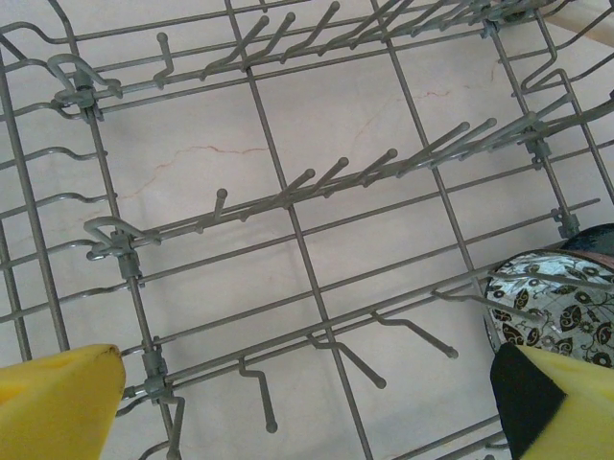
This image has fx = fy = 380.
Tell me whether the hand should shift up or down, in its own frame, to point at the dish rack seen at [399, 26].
up
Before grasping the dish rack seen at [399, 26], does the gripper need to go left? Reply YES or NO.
NO
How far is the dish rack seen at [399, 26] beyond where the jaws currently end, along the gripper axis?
259 mm
